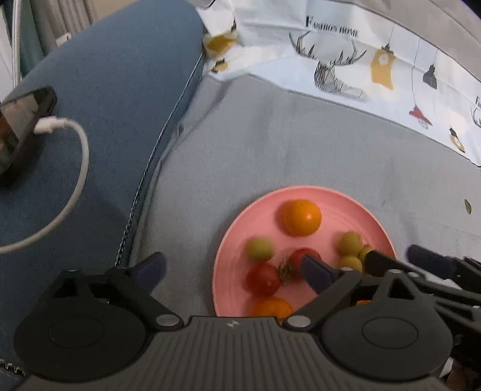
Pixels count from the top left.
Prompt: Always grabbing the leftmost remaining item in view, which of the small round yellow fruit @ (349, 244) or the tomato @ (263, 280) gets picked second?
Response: the small round yellow fruit

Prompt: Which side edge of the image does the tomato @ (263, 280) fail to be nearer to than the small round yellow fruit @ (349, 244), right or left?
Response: right

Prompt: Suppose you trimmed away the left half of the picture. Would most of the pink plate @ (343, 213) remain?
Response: yes

